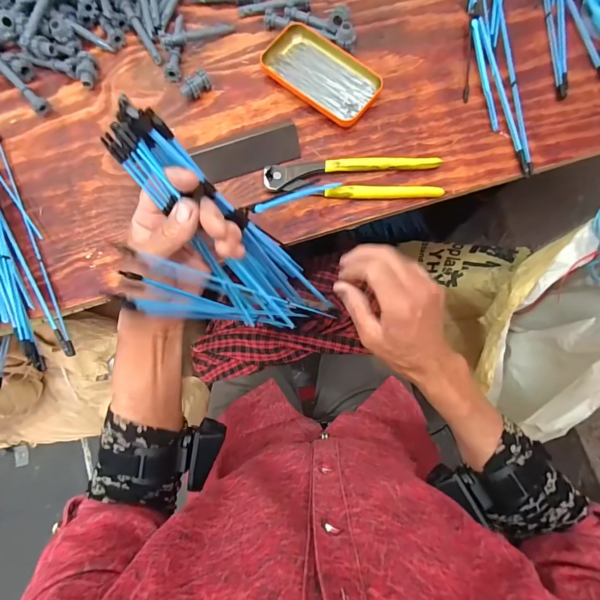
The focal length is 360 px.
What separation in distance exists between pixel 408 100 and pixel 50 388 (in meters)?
0.935

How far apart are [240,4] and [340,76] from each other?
17.6 cm

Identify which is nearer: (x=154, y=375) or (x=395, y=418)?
(x=154, y=375)

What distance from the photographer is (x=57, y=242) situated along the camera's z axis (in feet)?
1.418

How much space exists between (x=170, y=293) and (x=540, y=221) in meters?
0.965

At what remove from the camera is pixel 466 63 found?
0.448m

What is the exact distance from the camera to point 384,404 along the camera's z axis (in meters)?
0.548

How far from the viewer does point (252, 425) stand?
552 millimetres

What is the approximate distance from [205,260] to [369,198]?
20.5cm

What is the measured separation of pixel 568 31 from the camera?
450 mm

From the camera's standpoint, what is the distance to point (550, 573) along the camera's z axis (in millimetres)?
256

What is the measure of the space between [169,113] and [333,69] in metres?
0.215

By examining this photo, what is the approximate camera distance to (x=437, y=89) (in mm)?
444

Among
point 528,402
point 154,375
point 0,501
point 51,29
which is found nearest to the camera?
point 154,375

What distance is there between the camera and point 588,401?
449 mm

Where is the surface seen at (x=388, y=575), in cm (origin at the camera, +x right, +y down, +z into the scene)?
(4.8, 15.0, 19.3)

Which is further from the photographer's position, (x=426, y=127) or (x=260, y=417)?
(x=260, y=417)

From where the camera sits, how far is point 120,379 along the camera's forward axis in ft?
1.068

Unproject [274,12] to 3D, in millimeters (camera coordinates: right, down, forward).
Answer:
(-33, -368, 455)

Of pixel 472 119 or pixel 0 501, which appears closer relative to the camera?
pixel 472 119

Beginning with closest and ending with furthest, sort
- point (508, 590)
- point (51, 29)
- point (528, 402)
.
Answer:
point (508, 590) < point (51, 29) < point (528, 402)

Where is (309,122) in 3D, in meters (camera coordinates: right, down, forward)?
(0.012, -0.222, 0.443)

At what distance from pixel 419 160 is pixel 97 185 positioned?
395 mm
